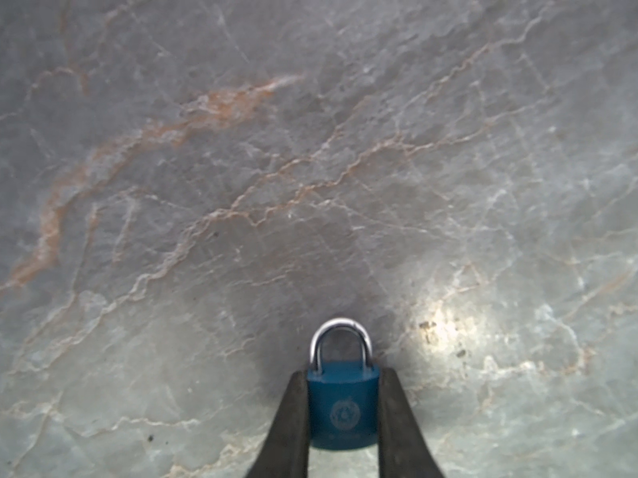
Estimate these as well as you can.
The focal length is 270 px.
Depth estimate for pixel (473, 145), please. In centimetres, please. 8.3
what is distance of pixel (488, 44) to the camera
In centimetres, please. 7.8
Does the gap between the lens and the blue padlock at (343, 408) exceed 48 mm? yes
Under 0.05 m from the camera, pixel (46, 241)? no
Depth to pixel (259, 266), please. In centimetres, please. 9.6
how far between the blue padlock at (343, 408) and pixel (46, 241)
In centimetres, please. 11.6
